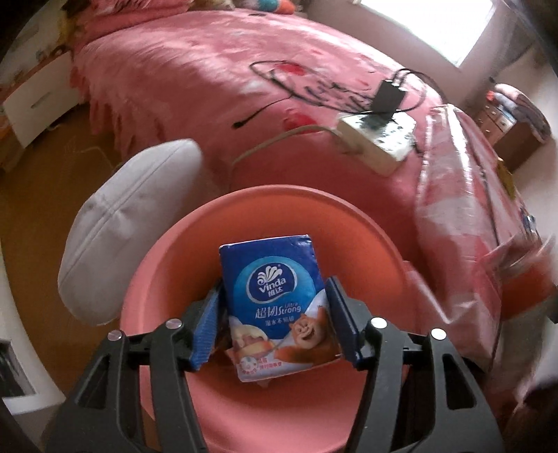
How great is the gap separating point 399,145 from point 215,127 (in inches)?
10.43

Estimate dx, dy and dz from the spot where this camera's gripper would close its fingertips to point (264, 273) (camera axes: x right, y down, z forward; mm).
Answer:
(-6, -12, -24)

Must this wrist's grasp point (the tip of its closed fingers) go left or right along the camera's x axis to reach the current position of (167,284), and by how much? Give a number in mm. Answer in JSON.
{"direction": "left", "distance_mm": 68}

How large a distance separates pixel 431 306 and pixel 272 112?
0.286 m

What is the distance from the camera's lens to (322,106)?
0.992 feet

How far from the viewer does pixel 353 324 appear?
7.8cm

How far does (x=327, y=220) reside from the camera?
0.600ft

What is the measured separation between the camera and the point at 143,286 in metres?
0.104

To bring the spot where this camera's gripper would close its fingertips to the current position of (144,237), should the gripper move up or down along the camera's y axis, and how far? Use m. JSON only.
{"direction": "up", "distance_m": 0.024}

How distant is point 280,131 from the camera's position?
25.4 centimetres

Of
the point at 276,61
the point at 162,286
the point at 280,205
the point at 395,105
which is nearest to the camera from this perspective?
the point at 162,286

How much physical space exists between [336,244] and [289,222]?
53 millimetres

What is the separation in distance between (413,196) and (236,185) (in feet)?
0.802

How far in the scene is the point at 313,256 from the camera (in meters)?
0.115

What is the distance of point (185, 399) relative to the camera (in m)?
0.042

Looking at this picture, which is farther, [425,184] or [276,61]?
[276,61]

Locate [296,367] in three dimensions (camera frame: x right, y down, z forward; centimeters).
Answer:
(1.0, 6.6, 8.6)

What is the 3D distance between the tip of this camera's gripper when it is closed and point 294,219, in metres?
0.066

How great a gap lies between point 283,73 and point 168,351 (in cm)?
46.6

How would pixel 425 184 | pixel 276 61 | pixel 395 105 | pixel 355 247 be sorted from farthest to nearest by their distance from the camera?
pixel 276 61, pixel 395 105, pixel 425 184, pixel 355 247

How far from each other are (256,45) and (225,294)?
2.126 feet

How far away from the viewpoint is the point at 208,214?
0.454 ft

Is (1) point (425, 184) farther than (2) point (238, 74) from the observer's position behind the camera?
No

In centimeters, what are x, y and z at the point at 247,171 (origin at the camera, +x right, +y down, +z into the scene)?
(-3.8, -7.5, 27.7)

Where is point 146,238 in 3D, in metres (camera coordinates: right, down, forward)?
(-0.137, 0.011, 0.198)

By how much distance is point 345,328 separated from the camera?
0.082 meters
